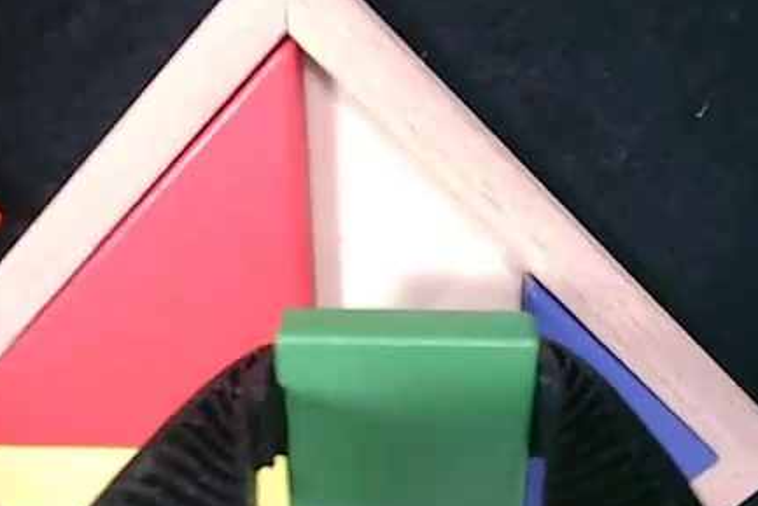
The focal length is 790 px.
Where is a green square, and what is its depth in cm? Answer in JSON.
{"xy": [403, 422], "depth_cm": 11.9}
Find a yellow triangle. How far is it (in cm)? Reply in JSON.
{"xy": [25, 487], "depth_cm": 14.7}
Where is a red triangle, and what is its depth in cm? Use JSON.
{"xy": [175, 310], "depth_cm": 13.2}
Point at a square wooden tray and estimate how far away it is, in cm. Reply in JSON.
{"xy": [454, 137], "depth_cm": 12.8}
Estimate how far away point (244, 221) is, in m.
0.128
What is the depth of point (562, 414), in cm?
11.0
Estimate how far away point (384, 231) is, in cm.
13.5
